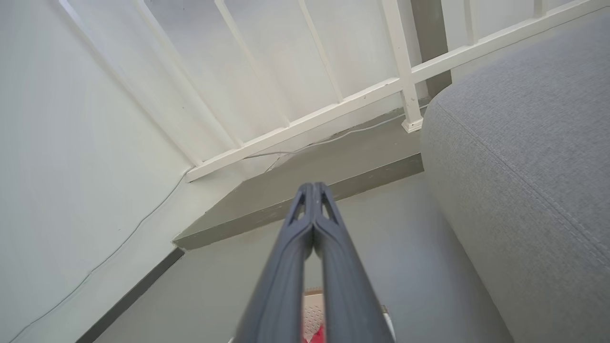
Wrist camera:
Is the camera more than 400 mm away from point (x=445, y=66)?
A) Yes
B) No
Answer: A
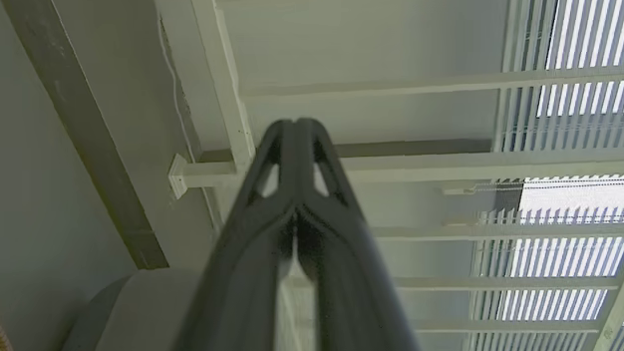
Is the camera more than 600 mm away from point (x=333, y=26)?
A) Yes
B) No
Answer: A
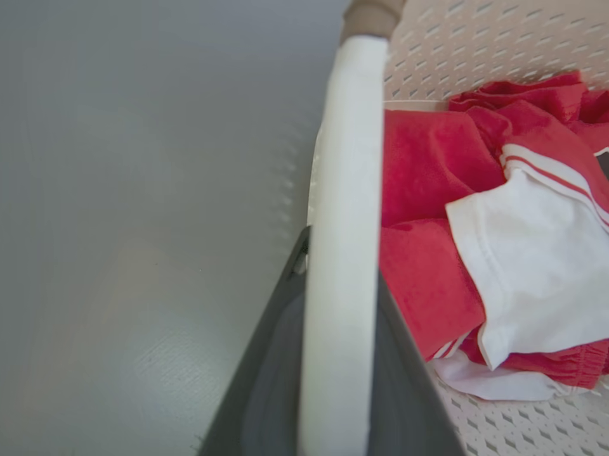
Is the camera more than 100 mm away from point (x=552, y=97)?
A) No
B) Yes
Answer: B
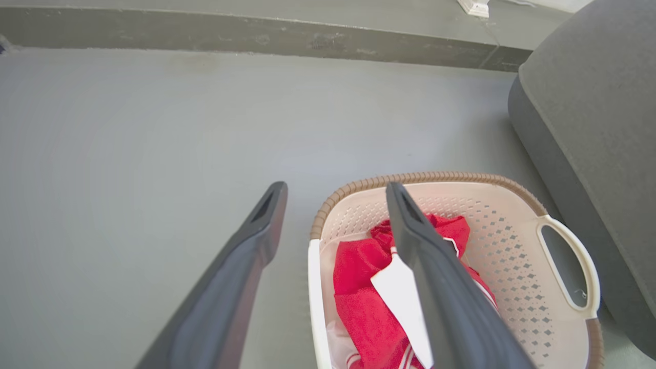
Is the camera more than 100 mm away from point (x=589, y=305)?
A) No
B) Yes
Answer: B
